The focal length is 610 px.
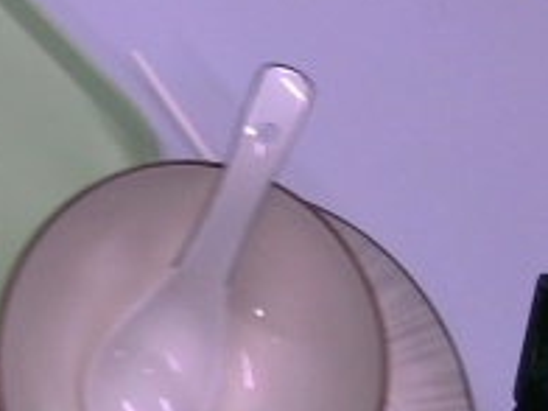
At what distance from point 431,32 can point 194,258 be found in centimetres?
20.3

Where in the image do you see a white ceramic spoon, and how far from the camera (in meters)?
[194,311], 0.196 meters

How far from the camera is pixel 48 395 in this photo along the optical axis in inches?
6.67

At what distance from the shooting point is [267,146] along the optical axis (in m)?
0.18

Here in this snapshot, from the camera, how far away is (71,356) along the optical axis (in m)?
0.18

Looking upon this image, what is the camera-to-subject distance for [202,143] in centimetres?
26.5

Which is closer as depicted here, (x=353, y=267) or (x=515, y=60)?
(x=353, y=267)

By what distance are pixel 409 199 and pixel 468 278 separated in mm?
44

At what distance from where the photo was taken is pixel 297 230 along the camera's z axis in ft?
0.65

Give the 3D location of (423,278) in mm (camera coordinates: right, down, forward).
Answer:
(65, 33, 282)

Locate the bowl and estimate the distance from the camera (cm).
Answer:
(306,384), 20.7 cm

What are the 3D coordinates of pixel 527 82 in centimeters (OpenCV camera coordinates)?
(12.6, -6.1, 34.2)

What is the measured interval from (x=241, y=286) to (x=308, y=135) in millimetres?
93

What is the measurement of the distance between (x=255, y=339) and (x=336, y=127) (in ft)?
0.38

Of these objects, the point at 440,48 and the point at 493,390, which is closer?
the point at 493,390

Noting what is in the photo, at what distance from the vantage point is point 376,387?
181mm

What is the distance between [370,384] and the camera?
0.18 meters

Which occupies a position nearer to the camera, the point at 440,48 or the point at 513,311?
the point at 513,311

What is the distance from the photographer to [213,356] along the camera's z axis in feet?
0.66
